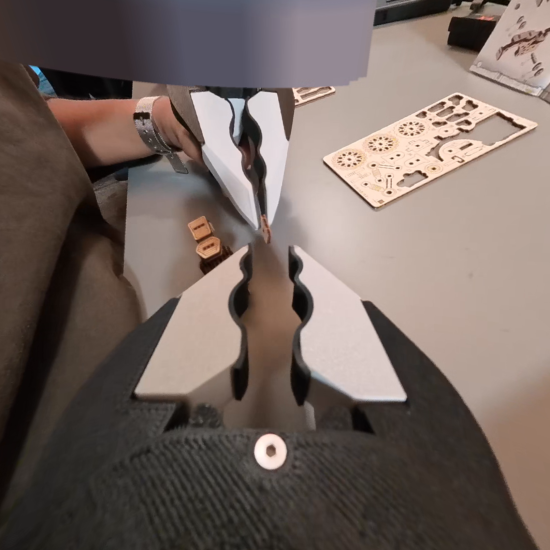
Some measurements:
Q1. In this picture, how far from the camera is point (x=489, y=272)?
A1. approx. 17.5 centimeters

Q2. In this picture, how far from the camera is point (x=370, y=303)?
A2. approx. 9.3 centimeters

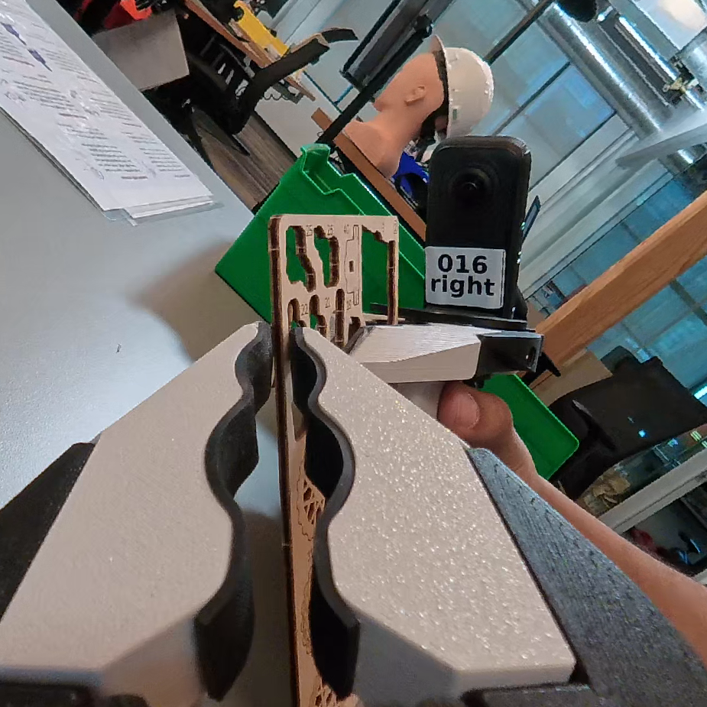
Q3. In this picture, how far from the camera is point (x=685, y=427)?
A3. approx. 223.7 centimeters

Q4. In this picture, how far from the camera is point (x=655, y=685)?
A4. approx. 6.4 centimeters

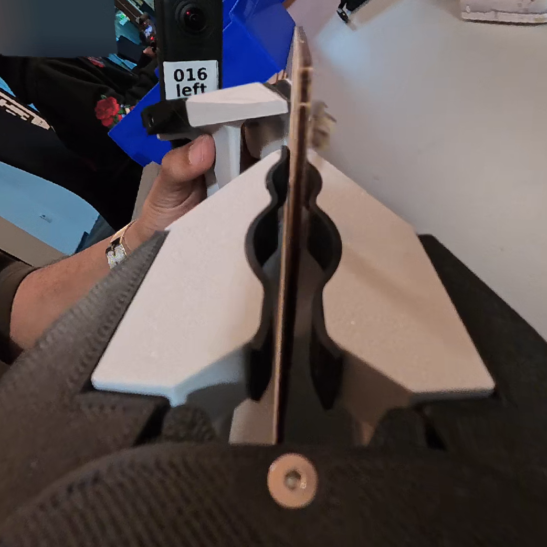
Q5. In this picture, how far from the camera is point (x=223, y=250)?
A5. approx. 9.1 centimeters

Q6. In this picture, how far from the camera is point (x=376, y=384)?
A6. approx. 7.1 centimeters

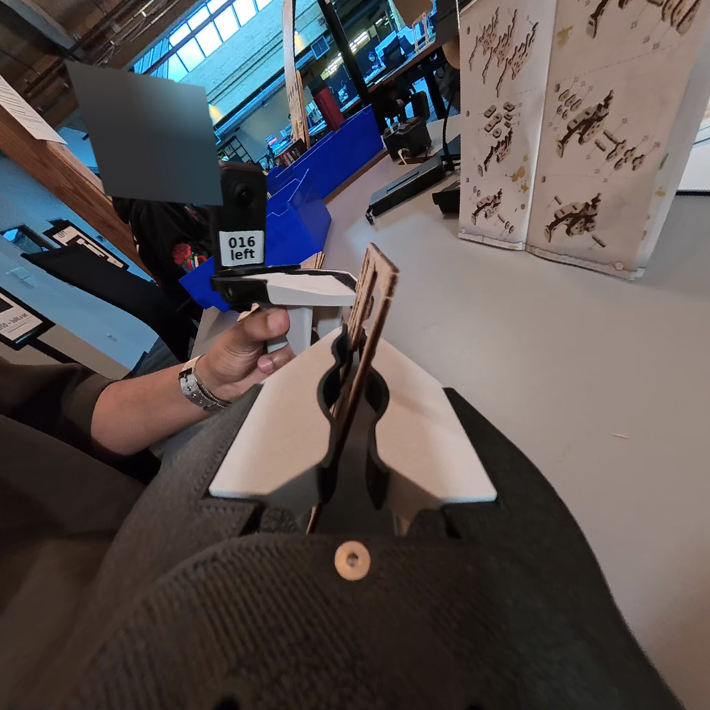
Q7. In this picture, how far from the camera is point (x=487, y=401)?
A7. approx. 18.3 centimeters

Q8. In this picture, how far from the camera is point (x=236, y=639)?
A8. approx. 4.2 centimeters

